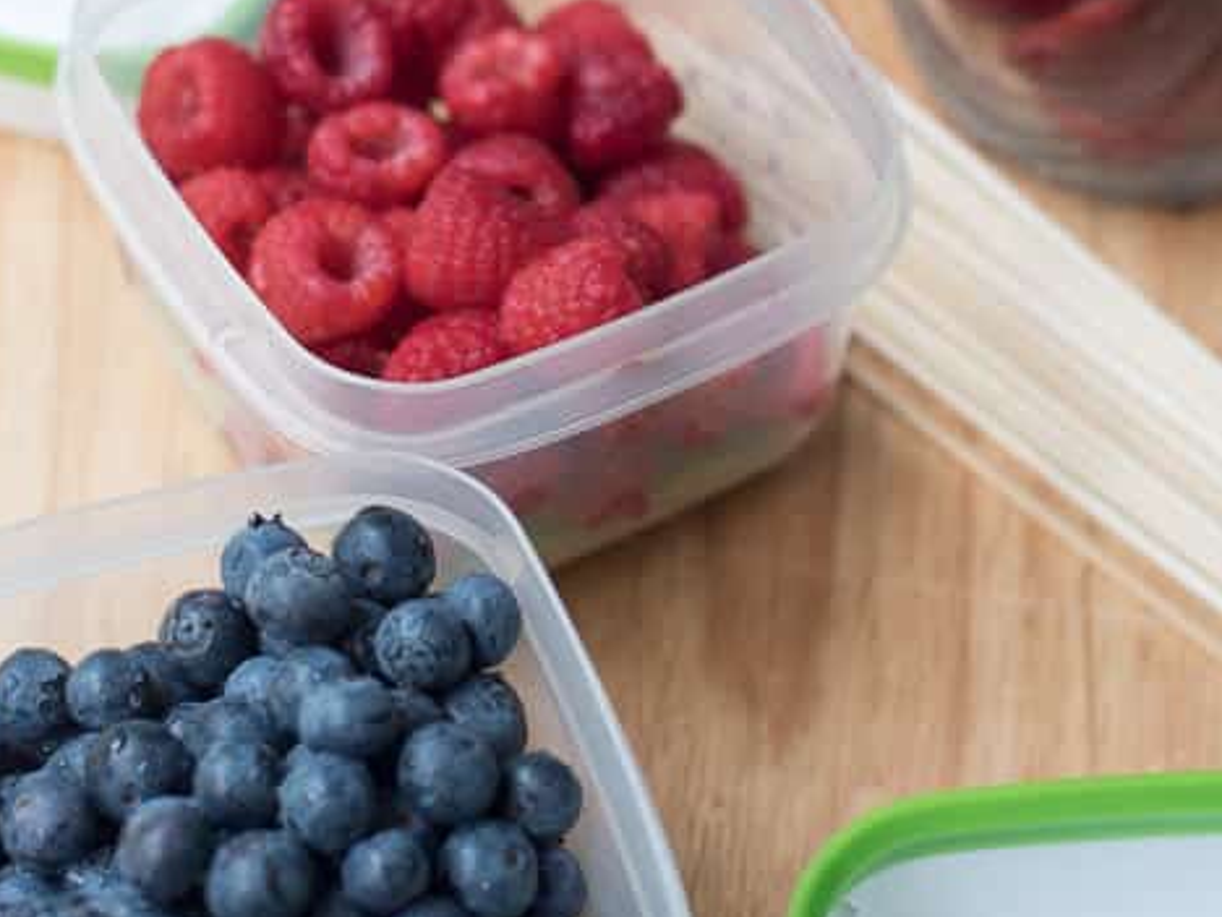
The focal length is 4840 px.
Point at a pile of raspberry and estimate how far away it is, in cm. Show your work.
Location: (437, 165)
Edges: (139, 116), (745, 218)
Span in the image = √((745 − 139)² + (218 − 116)²) = 615 px
Real span ≈ 9.1 cm
Depth = focal length × real span ÷ span in the image = 4840 × 9.1 ÷ 615 = 71.6 cm
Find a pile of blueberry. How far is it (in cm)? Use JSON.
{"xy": [231, 866], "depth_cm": 62.6}
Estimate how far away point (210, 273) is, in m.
0.698
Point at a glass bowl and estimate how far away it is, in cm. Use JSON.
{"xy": [1147, 24], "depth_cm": 74.9}
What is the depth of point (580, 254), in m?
0.695
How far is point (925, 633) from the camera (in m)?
0.741
